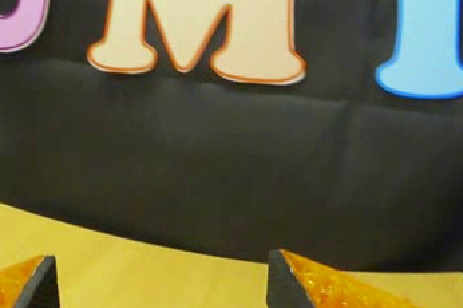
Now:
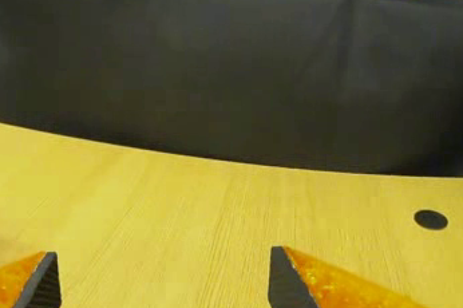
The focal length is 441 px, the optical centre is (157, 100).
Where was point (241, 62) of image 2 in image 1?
[233, 165]
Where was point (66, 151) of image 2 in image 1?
[54, 241]
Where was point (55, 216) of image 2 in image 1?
hidden
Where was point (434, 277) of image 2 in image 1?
out of view
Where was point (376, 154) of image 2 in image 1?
[363, 256]
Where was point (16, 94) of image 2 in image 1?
[10, 177]
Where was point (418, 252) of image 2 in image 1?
out of view
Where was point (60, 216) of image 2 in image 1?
hidden
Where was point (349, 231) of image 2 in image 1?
out of view
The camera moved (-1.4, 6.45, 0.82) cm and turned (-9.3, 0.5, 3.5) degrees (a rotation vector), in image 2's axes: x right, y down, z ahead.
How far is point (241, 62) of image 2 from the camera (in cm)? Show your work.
In image 1: (233, 165)
Lens distortion: too large to triangulate
Estimated depth ≈ 67.4 cm
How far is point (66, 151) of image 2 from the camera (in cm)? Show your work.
In image 1: (54, 241)
Lens distortion: too large to triangulate
Estimated depth ≈ 70.4 cm
